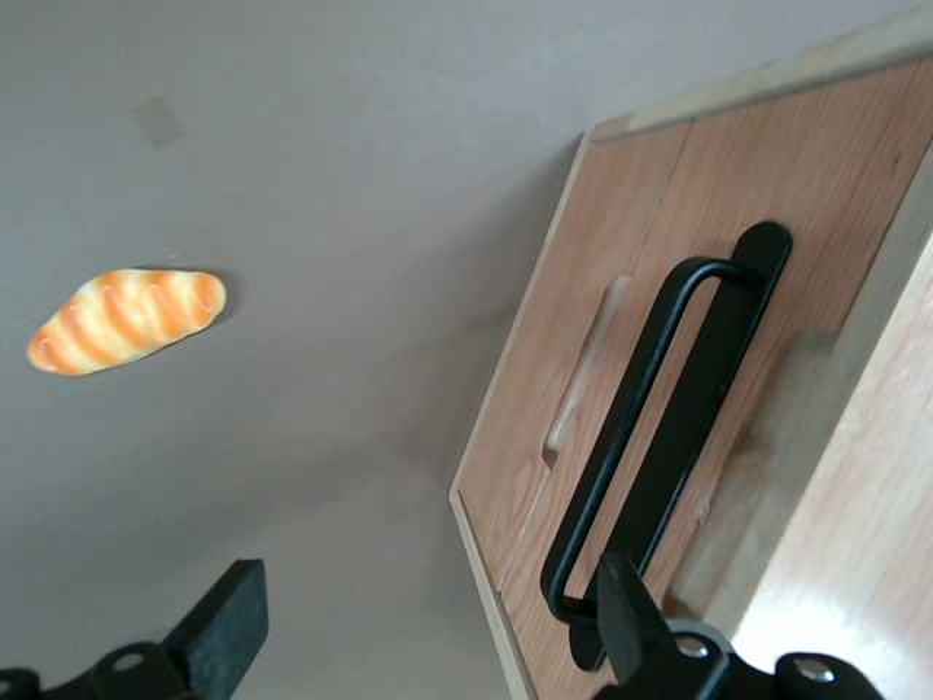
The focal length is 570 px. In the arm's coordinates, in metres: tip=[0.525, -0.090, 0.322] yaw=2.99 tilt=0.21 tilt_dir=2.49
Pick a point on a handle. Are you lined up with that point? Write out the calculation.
Handle: pixel (664, 423)
Where the gripper would land: (382, 327)
Gap right in the image ≈ 0.107 m
Gap up in the image ≈ 0.003 m
Image right, in the arm's axes = (cos(yaw), sin(yaw)) = (cos(2.99), sin(2.99)) = (-0.989, 0.151)
Image up, in the arm's axes = (-sin(yaw), cos(yaw)) = (-0.151, -0.989)
Move = gap right × image right + gap up × image up = 0.107 × (-0.989, 0.151) + 0.003 × (-0.151, -0.989) = (-0.106, 0.013) m
Target = tip + move = (0.525, -0.090) + (-0.106, 0.013) = (0.419, -0.077) m
Length of the move = √((-0.106)² + 0.013²) = 0.107 m
Lined up (within 0.02 m)? 0.107 ≥ 0.02, so no
